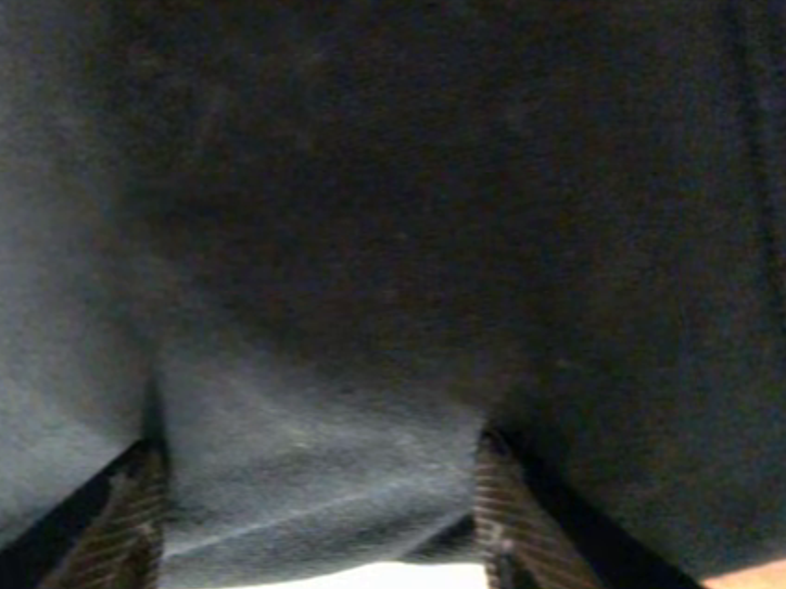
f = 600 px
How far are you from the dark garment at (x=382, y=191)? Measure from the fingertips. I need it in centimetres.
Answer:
4.7 cm.
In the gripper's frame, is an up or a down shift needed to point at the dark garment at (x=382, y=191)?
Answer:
Up.
